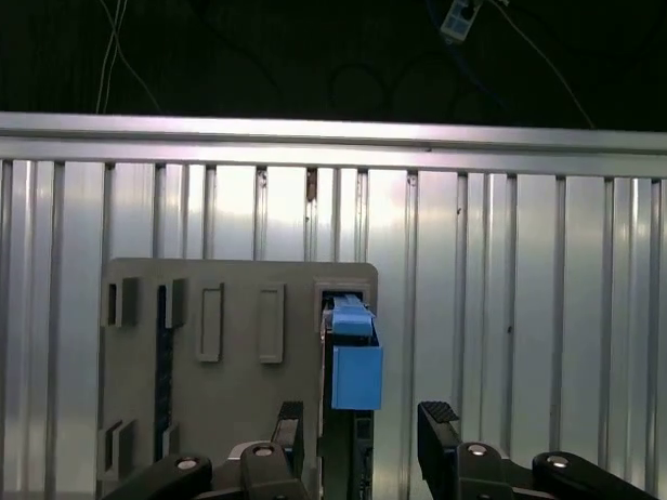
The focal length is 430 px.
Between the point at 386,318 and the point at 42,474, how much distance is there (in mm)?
295

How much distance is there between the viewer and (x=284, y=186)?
13.40 inches

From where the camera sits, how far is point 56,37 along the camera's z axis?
3.832 feet

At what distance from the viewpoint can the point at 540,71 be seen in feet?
3.853

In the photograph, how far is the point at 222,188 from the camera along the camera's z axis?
13.37 inches

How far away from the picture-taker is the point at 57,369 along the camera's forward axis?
33.6 centimetres

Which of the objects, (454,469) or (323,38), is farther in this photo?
(323,38)

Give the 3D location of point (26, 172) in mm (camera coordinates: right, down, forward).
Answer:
(-243, -61, 338)

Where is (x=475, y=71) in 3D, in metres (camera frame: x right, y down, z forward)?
(0.389, -0.487, 1.169)

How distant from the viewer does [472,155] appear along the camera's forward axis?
342mm

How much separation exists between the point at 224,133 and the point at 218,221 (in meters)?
0.069

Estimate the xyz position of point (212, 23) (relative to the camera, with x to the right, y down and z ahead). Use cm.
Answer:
(-32.8, -61.7, 116.6)

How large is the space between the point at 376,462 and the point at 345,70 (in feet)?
3.466

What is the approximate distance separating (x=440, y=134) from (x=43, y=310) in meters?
0.342

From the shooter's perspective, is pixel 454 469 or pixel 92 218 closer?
pixel 454 469

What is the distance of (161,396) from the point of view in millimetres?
311

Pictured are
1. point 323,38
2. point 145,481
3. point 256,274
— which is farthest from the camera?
point 323,38

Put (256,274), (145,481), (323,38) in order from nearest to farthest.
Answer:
(145,481) → (256,274) → (323,38)

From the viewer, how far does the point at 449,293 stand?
341 millimetres

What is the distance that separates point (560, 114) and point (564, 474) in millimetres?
1288

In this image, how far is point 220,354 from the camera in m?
0.322

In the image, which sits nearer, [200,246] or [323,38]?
[200,246]

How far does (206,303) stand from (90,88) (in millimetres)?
1122
